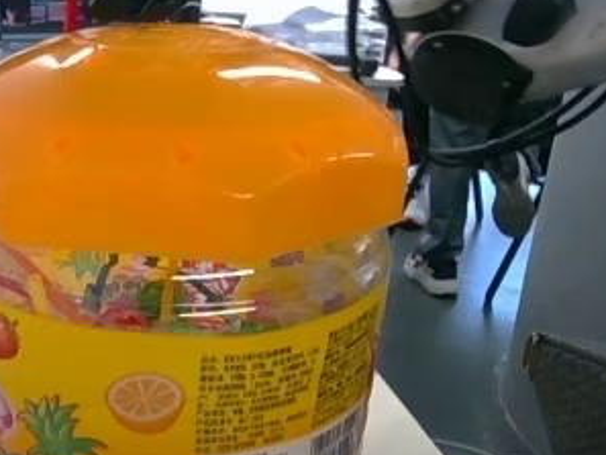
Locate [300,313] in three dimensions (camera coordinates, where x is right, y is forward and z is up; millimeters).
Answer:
(-1, 192, -20)

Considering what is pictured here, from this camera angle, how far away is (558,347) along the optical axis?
0.102 m

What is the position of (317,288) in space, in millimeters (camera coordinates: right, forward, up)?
(3, 192, -15)

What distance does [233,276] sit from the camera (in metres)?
0.186

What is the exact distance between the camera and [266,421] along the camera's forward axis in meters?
0.199

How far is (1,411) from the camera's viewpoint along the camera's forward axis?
0.203m

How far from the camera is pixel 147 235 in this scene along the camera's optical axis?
182mm

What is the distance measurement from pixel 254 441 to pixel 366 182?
0.230 ft

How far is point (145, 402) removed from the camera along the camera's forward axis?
0.191 m

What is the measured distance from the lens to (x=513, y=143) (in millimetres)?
460

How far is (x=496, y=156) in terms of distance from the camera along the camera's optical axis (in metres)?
0.466

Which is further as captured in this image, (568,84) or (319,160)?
(568,84)

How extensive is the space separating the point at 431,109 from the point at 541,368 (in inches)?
15.03

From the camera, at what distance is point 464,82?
44.0 cm

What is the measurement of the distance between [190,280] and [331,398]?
0.174ft

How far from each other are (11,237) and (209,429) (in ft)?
0.221

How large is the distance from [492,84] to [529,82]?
1.8 centimetres

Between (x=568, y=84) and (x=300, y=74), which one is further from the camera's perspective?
(x=568, y=84)

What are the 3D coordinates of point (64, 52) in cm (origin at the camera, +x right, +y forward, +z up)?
(-6.4, 21.5, 4.7)

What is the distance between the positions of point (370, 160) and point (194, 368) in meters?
0.064
